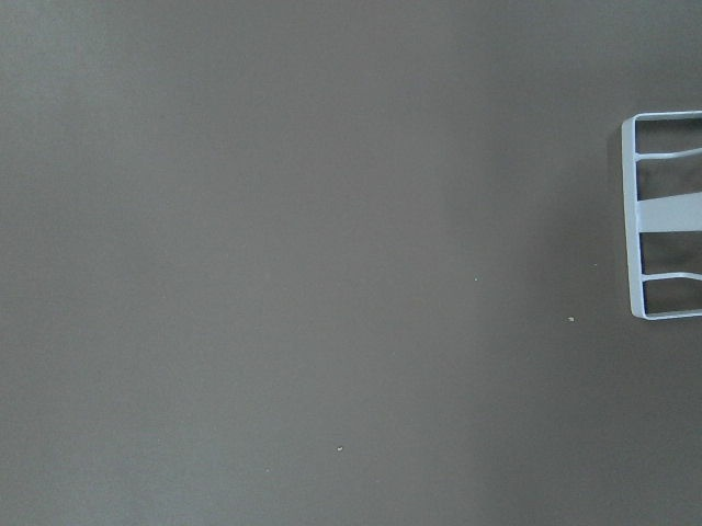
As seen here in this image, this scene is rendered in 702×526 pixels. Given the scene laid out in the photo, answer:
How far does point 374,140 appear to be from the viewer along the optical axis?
1.094 feet

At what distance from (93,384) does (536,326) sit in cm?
29.8

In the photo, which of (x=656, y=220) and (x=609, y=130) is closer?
(x=656, y=220)

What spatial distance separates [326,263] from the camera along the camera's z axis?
0.337m

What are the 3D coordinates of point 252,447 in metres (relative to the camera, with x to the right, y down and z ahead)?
(-0.066, 0.122, 0.343)

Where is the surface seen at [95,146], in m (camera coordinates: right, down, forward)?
(-0.169, -0.079, 0.336)

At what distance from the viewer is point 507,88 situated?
0.331 metres

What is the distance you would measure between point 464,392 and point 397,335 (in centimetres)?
5.9

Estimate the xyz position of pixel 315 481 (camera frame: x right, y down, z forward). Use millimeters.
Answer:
(-24, 145, 343)

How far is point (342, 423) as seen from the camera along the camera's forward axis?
13.44 inches

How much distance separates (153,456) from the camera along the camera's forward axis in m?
0.344

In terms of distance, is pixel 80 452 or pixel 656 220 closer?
pixel 656 220

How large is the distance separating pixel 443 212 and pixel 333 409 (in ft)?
0.492

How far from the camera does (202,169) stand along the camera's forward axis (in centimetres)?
33.6

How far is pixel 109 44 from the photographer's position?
33.3 cm

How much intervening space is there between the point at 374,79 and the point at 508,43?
0.293ft

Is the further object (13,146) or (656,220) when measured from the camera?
(13,146)

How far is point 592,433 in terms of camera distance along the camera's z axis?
13.37 inches

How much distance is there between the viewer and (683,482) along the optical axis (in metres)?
0.340

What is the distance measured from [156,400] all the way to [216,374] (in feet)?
0.146

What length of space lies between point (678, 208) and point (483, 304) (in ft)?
0.403
